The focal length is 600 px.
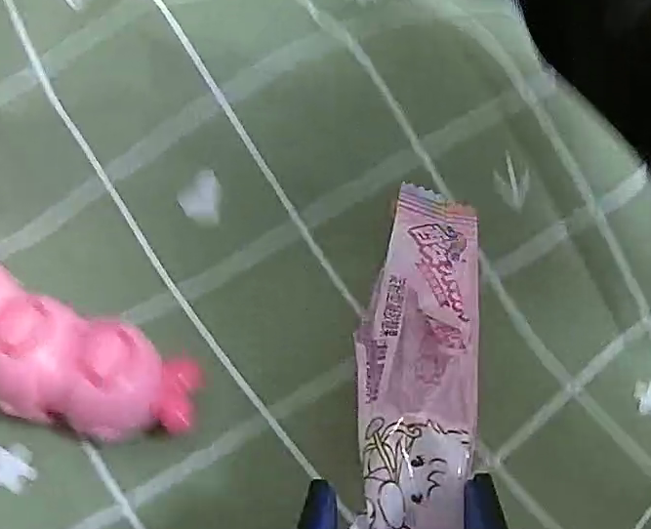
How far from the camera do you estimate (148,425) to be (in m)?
0.15

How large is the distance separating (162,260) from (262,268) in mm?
33

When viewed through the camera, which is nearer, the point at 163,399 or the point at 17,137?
the point at 163,399

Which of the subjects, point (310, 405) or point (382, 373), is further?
point (310, 405)

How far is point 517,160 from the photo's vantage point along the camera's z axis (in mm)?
206

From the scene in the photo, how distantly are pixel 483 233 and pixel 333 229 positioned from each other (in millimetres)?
53

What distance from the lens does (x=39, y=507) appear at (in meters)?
0.14

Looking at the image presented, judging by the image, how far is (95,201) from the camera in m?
0.19

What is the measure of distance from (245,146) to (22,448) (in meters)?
0.12

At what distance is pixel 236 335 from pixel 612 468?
131 millimetres

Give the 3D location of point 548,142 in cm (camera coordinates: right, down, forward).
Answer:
(8.1, -4.7, 20.9)

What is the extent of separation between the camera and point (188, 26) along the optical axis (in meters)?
0.19

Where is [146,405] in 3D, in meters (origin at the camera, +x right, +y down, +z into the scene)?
(-0.046, 0.034, 0.145)

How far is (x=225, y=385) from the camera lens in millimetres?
169

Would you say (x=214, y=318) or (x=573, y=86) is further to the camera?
(x=573, y=86)

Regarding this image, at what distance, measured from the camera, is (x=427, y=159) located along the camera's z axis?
202 mm

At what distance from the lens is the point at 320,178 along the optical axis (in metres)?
0.20
